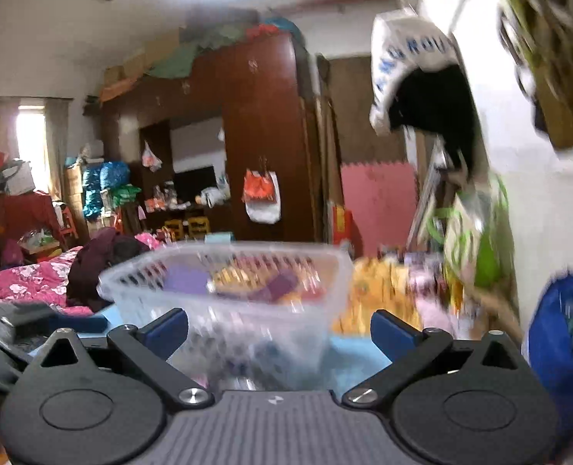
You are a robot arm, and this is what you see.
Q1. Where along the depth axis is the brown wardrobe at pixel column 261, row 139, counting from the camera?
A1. 2.495 metres

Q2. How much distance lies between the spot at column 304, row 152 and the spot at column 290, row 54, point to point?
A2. 0.927 metres

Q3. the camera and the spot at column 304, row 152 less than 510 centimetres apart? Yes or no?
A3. Yes

